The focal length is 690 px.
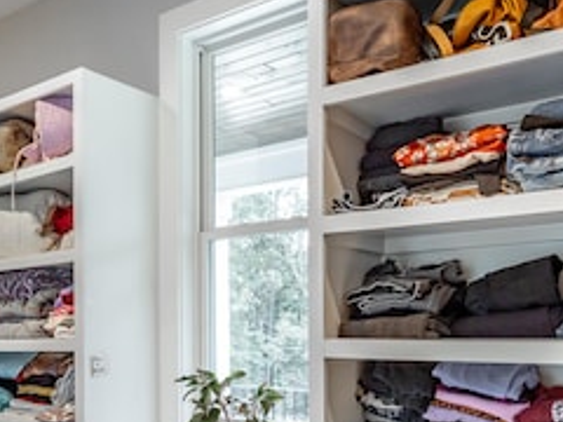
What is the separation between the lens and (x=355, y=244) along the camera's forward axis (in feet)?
6.74

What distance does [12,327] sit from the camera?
2574mm

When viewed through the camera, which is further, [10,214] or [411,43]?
[10,214]

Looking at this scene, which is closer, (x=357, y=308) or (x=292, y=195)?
(x=357, y=308)

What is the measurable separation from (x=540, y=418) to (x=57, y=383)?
1.66 m

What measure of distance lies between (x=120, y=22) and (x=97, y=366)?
145 centimetres

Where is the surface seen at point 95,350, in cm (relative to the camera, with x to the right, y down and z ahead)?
(-66, 49, 235)

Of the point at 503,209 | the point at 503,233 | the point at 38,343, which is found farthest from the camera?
the point at 38,343

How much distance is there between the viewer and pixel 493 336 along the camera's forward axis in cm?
179

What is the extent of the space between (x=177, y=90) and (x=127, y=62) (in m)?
0.32

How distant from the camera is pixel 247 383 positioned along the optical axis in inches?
99.0

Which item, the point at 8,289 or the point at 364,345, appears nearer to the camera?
the point at 364,345

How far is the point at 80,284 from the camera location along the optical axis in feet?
7.66

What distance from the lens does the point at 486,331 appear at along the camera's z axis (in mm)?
1797

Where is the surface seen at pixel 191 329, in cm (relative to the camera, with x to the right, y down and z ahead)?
(-35, 45, 258)

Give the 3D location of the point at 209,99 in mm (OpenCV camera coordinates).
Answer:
(-296, -424, 2810)

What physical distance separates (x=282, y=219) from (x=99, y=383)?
0.88m

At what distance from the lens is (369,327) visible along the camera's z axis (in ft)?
6.06

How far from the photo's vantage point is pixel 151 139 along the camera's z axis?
2706 millimetres

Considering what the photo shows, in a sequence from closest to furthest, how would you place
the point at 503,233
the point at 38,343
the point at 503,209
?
1. the point at 503,209
2. the point at 503,233
3. the point at 38,343

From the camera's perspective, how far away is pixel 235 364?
256 cm

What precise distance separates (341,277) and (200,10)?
1265 millimetres

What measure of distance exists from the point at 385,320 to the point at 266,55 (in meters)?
1.28
